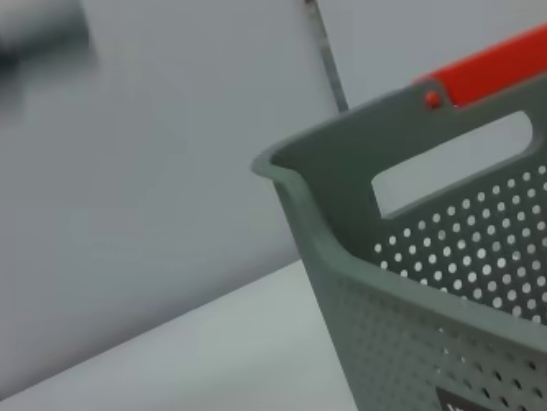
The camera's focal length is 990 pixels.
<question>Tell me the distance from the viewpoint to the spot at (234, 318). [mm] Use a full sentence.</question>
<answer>The spot at (234, 318) appears at a camera distance of 838 millimeters.</answer>
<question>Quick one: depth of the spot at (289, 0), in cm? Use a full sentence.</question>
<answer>The camera sees the spot at (289, 0) at a depth of 90.3 centimeters.</answer>
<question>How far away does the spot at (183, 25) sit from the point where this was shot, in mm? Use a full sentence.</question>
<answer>Measured from the camera, the spot at (183, 25) is 873 millimeters away.</answer>
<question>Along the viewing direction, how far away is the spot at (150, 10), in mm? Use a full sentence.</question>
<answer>The distance between the lens and the spot at (150, 10) is 860 millimeters.</answer>
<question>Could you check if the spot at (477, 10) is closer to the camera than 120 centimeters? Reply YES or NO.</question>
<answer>YES</answer>
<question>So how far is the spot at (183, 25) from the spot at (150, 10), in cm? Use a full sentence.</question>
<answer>The distance separating the spot at (183, 25) and the spot at (150, 10) is roughly 3.2 centimeters.</answer>
